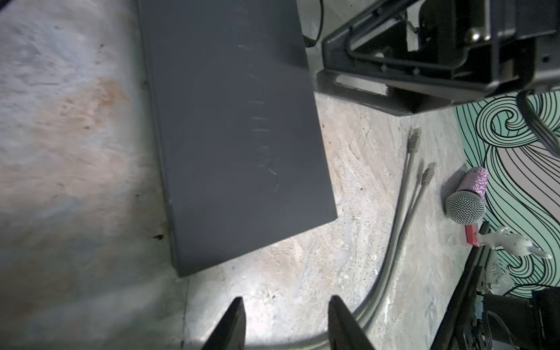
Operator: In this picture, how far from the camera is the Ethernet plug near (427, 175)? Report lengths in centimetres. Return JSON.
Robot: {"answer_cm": 31.4}
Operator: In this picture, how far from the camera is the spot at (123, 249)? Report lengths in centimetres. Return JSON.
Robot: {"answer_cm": 9.8}
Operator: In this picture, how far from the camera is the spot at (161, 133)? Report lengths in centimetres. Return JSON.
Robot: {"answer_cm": 9.4}
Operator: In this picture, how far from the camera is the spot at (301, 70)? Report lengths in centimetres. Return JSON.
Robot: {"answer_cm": 15.5}
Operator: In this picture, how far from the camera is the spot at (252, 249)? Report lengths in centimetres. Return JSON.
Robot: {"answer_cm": 11.0}
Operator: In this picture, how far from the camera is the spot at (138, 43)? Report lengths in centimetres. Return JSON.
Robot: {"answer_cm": 11.6}
